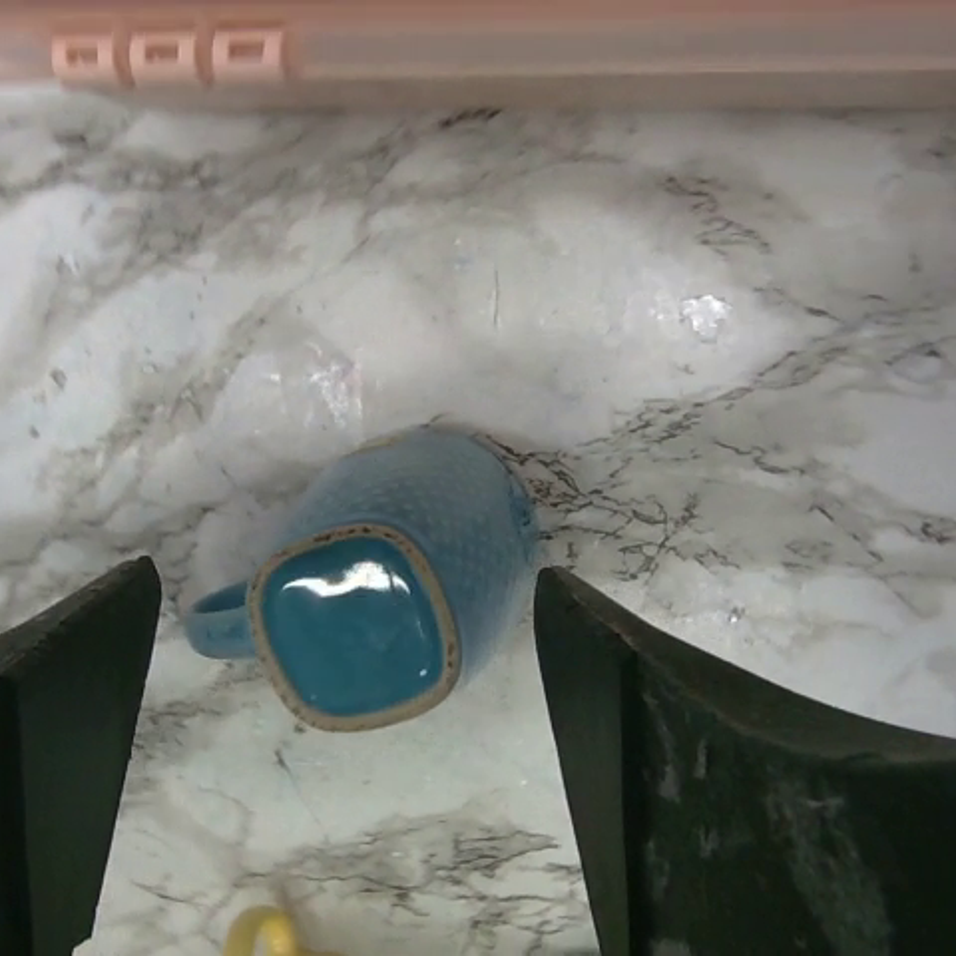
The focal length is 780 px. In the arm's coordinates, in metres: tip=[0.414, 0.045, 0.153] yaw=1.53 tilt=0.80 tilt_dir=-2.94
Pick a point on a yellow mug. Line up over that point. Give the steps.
Yellow mug: at (267, 927)
Spot straight below the gripper: (381, 555)
Offset right in the picture ≈ -0.072 m
Offset up in the picture ≈ -0.166 m
Picture right, in the arm's axes = (cos(yaw), sin(yaw)) = (cos(1.53), sin(1.53)) = (0.041, 0.999)
Picture up, in the arm's axes = (-sin(yaw), cos(yaw)) = (-0.999, 0.041)
Move = offset right × picture right + offset up × picture up = -0.072 × (0.041, 0.999) + (-0.166) × (-0.999, 0.041) = (0.163, -0.079) m
Goal = tip + move = (0.414, 0.045) + (0.163, -0.079) = (0.577, -0.034) m
Length of the move = √(0.163² + (-0.079)²) = 0.181 m
Lined up already (within 0.02 m)? 0.181 ≥ 0.02, so no
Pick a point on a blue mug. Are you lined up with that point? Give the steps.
Blue mug: at (391, 588)
Spot straight below the gripper: (381, 555)
Offset right in the picture ≈ 0.002 m
Offset up in the picture ≈ -0.007 m
Picture right, in the arm's axes = (cos(yaw), sin(yaw)) = (cos(1.53), sin(1.53)) = (0.041, 0.999)
Picture up, in the arm's axes = (-sin(yaw), cos(yaw)) = (-0.999, 0.041)
Move = offset right × picture right + offset up × picture up = 0.002 × (0.041, 0.999) + (-0.007) × (-0.999, 0.041) = (0.007, 0.002) m
Goal = tip + move = (0.414, 0.045) + (0.007, 0.002) = (0.421, 0.047) m
Length of the move = √(0.007² + 0.002²) = 0.007 m
Lined up (within 0.02 m)? 0.007 < 0.02, so yes
